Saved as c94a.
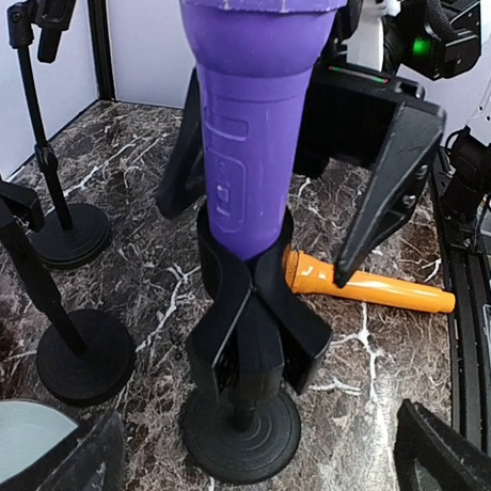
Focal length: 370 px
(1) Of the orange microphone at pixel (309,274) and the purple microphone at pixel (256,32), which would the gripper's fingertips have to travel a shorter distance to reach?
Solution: purple microphone
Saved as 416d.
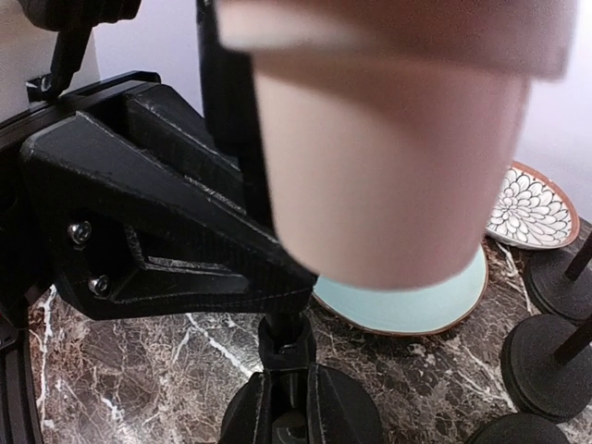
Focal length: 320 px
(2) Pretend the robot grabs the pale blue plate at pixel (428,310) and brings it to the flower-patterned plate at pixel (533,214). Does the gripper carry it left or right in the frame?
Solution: right
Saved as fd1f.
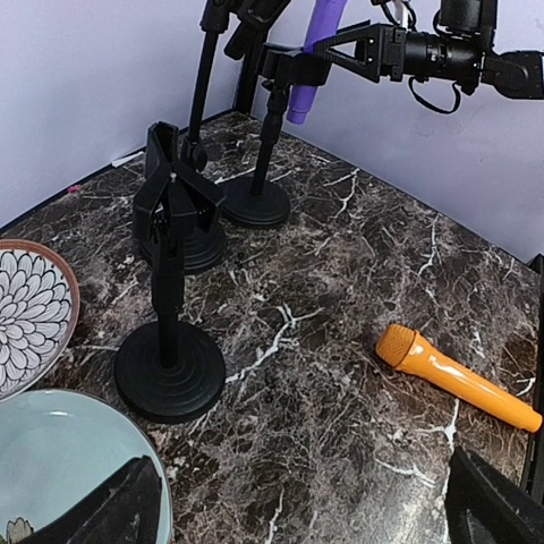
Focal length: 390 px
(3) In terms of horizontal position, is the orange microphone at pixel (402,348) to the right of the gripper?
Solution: Yes
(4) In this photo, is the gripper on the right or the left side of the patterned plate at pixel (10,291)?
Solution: right
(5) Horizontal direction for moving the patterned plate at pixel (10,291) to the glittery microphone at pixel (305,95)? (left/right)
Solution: right
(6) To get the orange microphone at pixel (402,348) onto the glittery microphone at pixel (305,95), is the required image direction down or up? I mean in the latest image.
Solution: up
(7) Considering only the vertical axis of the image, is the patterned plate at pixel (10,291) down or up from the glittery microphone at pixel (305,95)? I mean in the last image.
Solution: down
